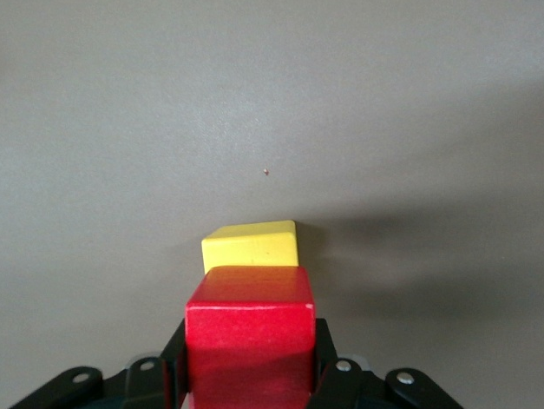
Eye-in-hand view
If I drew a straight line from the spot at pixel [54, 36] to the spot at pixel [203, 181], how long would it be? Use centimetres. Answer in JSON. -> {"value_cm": 12.7}
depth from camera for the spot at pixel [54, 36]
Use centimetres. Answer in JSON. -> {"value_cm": 20.6}
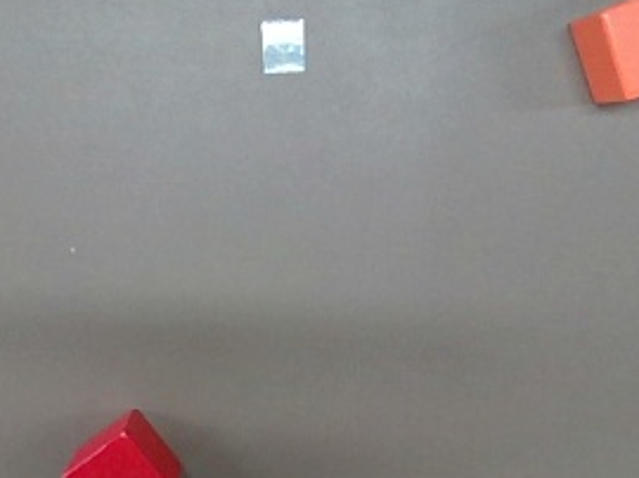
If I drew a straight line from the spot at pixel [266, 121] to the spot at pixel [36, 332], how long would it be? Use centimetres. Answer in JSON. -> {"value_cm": 18.6}
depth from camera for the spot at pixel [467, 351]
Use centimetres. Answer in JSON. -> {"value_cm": 56.0}
